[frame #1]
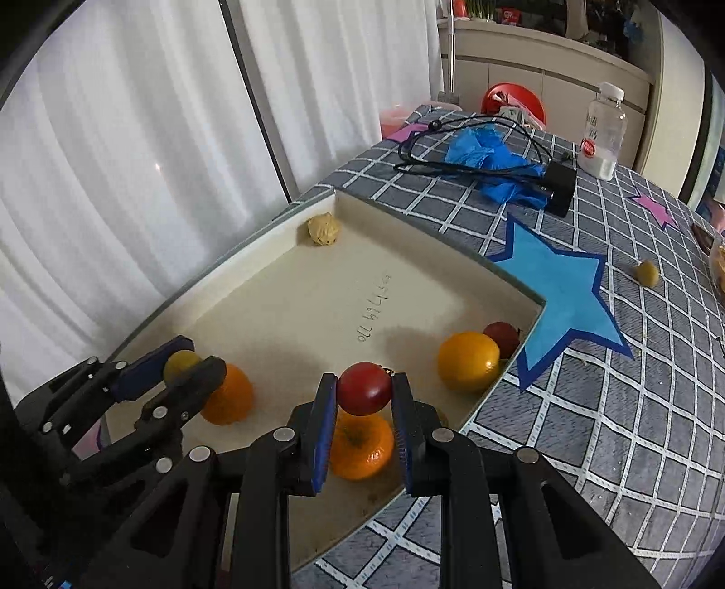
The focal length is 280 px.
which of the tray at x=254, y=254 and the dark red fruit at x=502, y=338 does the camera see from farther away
the tray
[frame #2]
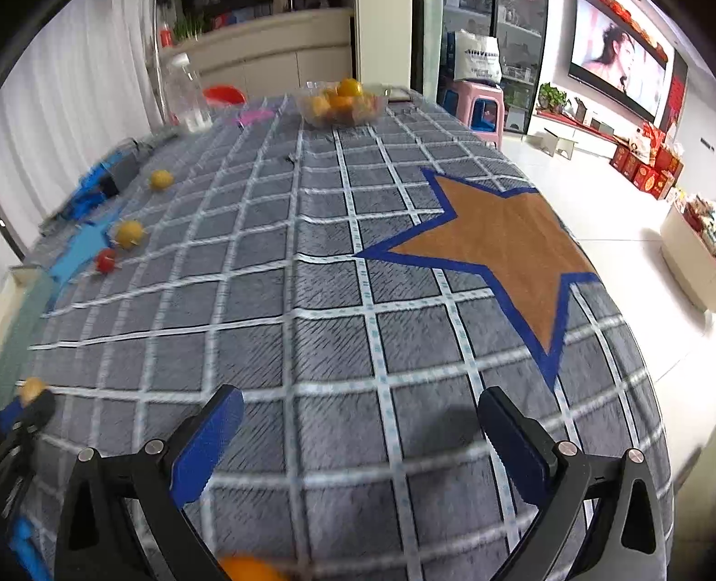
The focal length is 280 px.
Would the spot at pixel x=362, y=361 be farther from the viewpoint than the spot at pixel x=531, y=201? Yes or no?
no
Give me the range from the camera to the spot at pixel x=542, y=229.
17.2 cm
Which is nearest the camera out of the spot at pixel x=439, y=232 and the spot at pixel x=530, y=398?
the spot at pixel x=530, y=398
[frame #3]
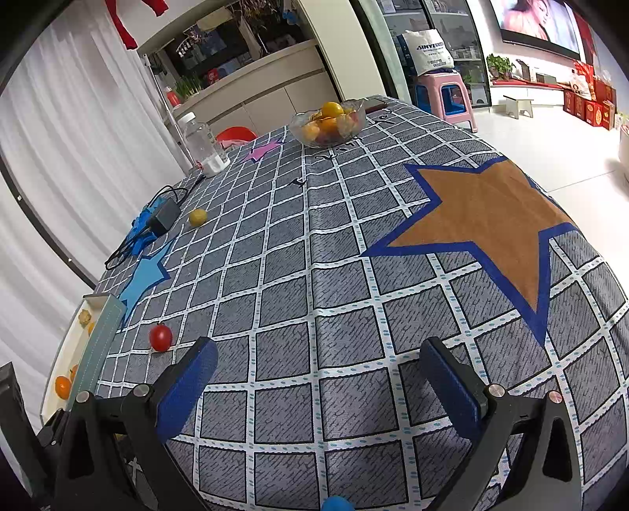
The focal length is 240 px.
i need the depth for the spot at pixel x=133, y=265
36.0 cm
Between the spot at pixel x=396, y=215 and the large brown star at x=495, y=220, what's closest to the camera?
the large brown star at x=495, y=220
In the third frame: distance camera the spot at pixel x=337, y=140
31.9 cm
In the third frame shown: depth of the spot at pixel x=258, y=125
135.3 cm
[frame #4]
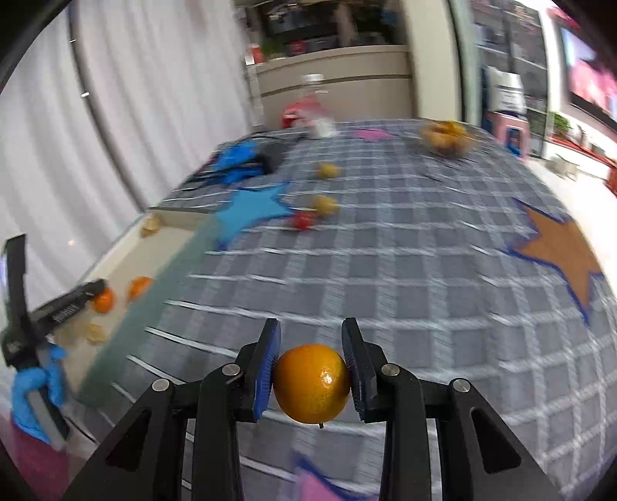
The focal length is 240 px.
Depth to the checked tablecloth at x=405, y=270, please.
19.7 cm
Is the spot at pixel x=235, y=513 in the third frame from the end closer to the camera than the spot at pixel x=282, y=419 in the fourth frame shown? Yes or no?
yes
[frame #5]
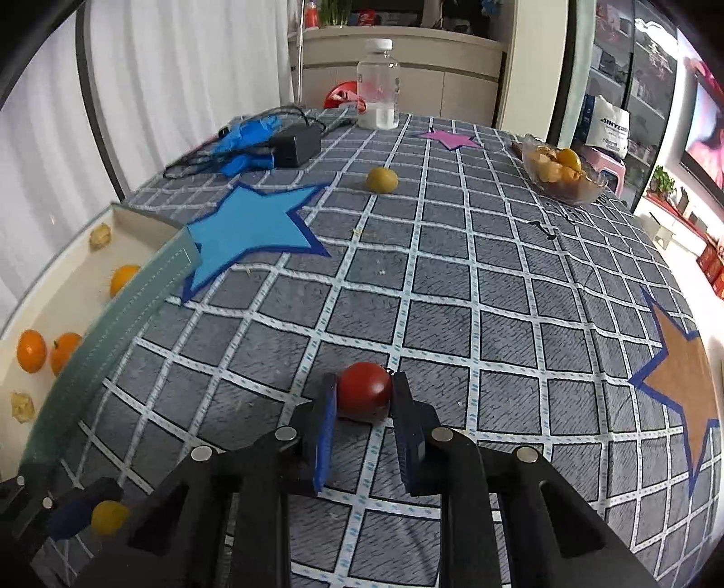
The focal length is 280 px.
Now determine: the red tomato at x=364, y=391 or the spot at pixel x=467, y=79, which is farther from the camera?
the spot at pixel x=467, y=79
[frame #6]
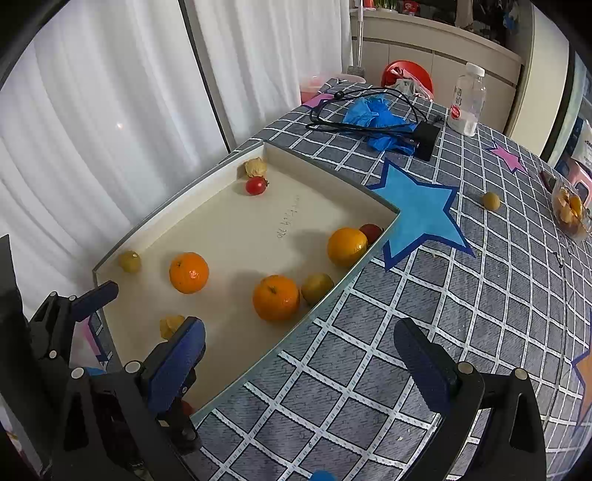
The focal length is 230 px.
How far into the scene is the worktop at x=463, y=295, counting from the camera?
17.8 cm
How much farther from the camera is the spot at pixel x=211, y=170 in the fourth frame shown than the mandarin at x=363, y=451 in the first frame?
34.6 cm
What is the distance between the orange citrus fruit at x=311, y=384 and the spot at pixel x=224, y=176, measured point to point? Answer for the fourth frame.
43.2 cm
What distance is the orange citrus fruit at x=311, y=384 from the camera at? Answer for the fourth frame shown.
8.0 cm
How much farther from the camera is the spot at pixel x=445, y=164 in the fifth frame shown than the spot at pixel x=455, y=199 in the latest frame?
5.2 cm
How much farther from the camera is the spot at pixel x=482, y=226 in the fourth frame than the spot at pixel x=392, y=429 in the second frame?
10.6 cm
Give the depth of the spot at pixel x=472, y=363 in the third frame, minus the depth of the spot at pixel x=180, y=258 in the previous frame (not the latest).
-7.3 cm
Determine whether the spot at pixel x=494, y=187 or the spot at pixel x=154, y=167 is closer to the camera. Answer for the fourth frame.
the spot at pixel x=494, y=187
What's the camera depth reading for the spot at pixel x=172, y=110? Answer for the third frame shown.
116.4 cm
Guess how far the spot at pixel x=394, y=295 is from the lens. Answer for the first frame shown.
20.1 cm
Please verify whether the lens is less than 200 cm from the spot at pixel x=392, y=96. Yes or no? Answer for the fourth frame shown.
yes
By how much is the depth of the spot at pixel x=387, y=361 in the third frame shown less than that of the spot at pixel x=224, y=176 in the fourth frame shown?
30.2 cm
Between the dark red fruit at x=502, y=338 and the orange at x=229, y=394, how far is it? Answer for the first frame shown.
16.0 cm
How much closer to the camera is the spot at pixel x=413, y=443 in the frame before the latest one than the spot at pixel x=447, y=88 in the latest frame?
83.7 cm
